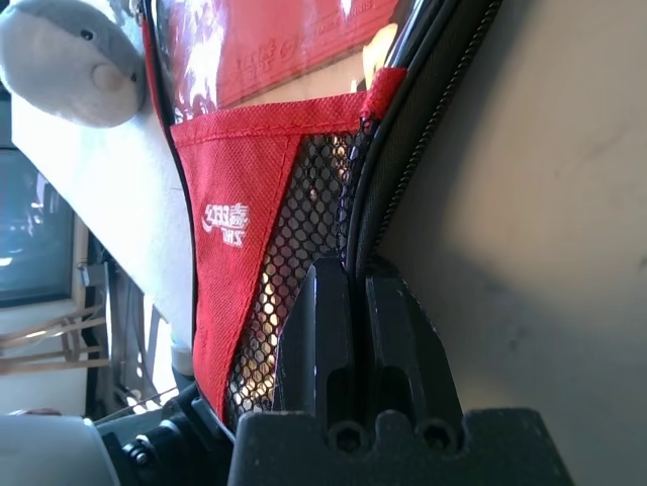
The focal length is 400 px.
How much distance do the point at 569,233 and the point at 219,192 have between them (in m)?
0.120

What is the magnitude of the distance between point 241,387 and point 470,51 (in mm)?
140

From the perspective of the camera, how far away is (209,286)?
0.173 metres

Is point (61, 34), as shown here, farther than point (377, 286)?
Yes

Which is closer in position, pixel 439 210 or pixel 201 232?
pixel 439 210

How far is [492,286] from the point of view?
103mm

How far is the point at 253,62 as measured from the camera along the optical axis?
14.9 cm

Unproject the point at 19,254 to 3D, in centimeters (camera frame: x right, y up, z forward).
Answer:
(-149.6, -6.0, 197.9)

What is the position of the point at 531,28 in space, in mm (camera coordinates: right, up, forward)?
(50, 50, 92)

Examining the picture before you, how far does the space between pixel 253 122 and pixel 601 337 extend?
0.120m

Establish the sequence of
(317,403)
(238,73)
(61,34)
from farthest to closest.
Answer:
(61,34), (238,73), (317,403)

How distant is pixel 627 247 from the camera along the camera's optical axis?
80 mm

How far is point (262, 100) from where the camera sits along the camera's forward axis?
0.147 meters

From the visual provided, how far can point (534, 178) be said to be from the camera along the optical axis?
9.3 cm

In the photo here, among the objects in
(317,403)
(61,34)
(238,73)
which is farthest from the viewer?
(61,34)

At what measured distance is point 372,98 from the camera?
0.103 m

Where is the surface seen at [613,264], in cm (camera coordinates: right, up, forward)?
(6.2, -0.5, 8.2)

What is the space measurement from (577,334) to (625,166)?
0.038 meters

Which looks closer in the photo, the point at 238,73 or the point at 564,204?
the point at 564,204

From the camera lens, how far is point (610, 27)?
8.1 centimetres

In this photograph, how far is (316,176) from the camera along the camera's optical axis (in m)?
0.127

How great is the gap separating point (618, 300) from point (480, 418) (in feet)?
0.150

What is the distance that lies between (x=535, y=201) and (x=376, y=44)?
6.2cm
